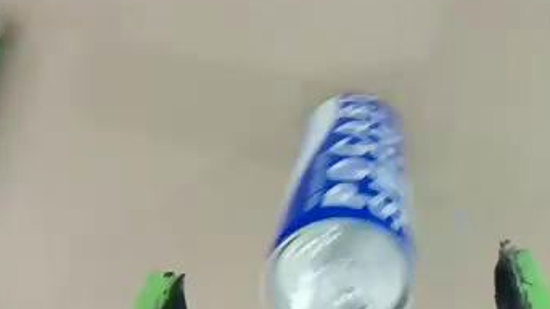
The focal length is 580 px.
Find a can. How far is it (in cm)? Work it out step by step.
Location: (343, 258)
Edges: (287, 210), (410, 227)
Span in the image = √((410 - 287)² + (227 - 210)²) = 124 px
Physical span ≈ 4.5 cm
Distance = focal length × physical span / span in the image = 580 × 4.5 / 124 = 21.0 cm
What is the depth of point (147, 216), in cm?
34.3
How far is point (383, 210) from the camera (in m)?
0.203
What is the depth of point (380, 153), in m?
0.244
